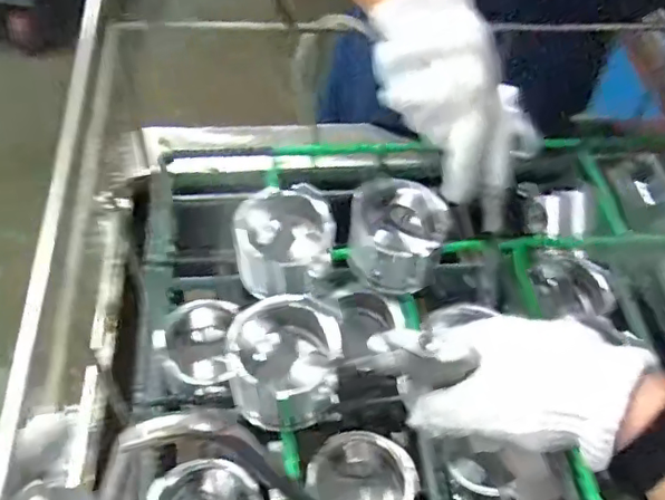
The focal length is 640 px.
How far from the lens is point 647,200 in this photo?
0.80m

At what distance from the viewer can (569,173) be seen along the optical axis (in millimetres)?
781

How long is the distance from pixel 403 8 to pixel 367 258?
0.24 m

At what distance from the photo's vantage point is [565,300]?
0.75 m

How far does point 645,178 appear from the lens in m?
0.81

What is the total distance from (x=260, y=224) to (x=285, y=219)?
1.07 inches

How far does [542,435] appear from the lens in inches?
13.08

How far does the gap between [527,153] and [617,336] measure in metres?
0.18

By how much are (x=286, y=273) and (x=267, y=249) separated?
0.04 meters

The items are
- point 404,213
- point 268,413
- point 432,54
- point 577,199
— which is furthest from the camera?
point 577,199

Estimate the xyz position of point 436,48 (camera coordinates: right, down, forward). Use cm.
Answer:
(8.1, -15.7, 49.8)

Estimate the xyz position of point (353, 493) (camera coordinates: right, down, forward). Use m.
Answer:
(0.020, 0.232, 0.608)

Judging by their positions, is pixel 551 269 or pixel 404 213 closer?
pixel 404 213

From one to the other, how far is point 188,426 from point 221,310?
445 mm

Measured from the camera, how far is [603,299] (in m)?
0.72

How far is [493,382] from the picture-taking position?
36.4cm

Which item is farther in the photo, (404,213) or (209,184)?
(209,184)

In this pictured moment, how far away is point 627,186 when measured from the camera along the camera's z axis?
824mm

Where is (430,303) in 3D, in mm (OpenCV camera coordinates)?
(121, 66, 791)

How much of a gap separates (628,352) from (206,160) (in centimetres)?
56.3

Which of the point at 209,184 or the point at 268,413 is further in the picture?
the point at 209,184

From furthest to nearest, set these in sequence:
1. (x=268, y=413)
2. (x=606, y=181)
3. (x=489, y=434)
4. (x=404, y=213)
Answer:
(x=606, y=181) → (x=404, y=213) → (x=268, y=413) → (x=489, y=434)

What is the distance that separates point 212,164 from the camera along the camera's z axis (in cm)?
78.1
